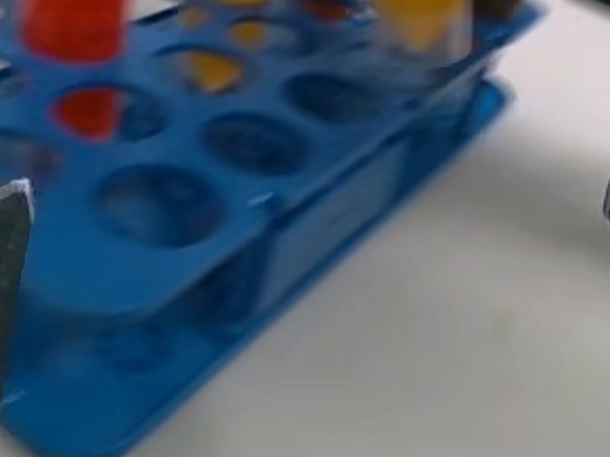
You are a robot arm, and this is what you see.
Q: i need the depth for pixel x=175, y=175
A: 179 mm, roughly.
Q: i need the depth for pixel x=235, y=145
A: 201 mm, roughly.
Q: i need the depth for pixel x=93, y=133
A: 204 mm, roughly.
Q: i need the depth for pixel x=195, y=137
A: 190 mm, roughly.
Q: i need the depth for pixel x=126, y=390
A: 181 mm, roughly.
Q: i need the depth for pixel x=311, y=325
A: 216 mm, roughly.
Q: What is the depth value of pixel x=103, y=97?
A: Somewhere near 203 mm.
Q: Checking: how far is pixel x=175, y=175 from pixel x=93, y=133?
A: It comes to 37 mm.
